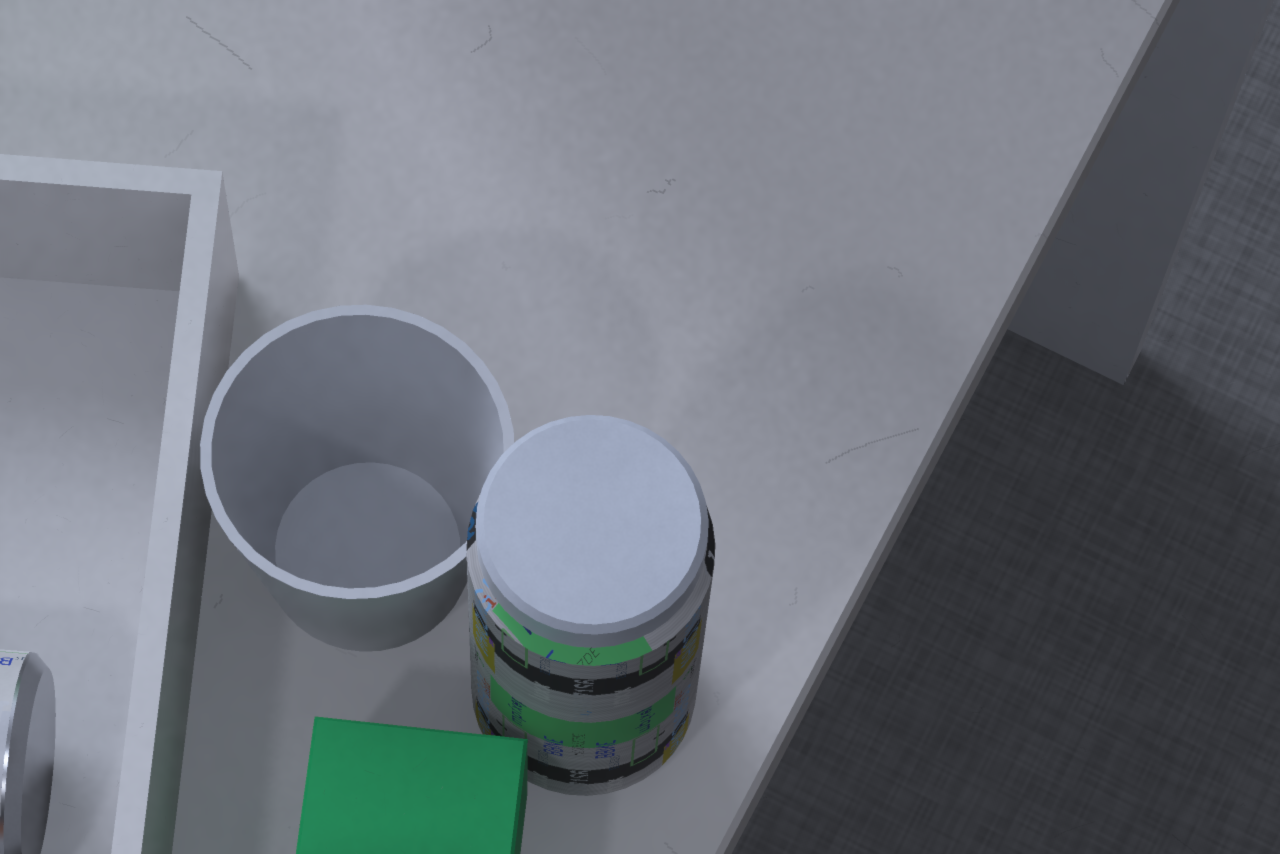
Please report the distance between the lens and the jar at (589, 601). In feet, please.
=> 3.4
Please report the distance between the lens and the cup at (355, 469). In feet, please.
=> 3.9
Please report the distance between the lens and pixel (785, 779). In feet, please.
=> 6.2
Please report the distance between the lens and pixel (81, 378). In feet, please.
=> 4.0
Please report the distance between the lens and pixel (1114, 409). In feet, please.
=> 6.5
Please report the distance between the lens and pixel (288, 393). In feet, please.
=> 3.8
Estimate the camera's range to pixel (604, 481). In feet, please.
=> 3.4
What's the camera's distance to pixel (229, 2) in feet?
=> 4.1
